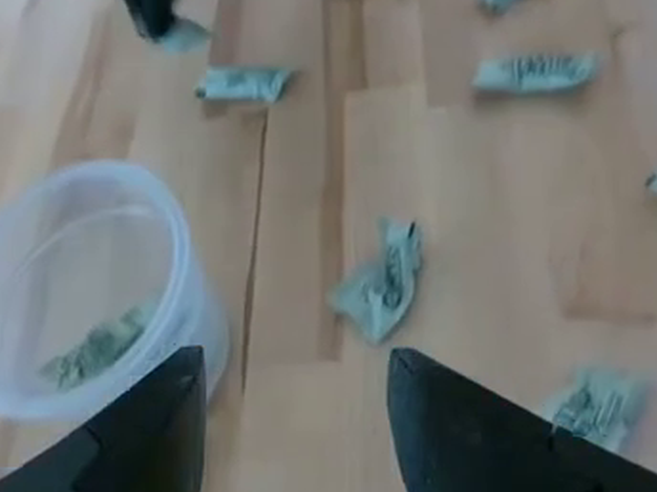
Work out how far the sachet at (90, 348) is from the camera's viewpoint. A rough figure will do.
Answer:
10 inches
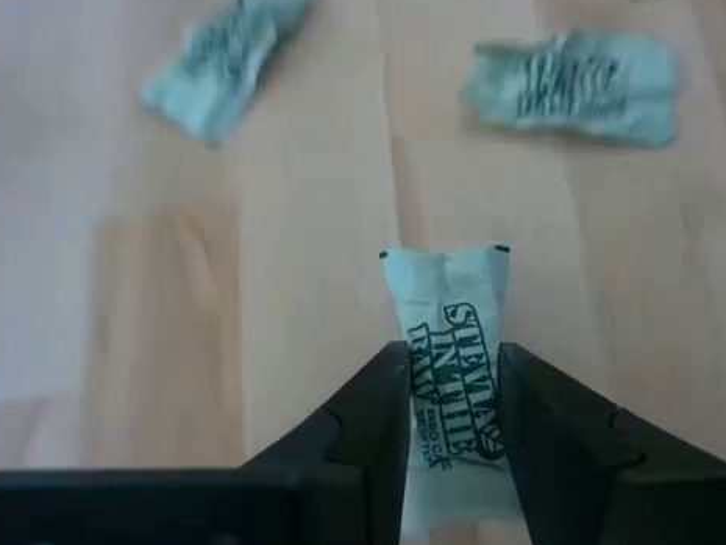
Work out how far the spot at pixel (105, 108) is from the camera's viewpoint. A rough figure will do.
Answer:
6 inches
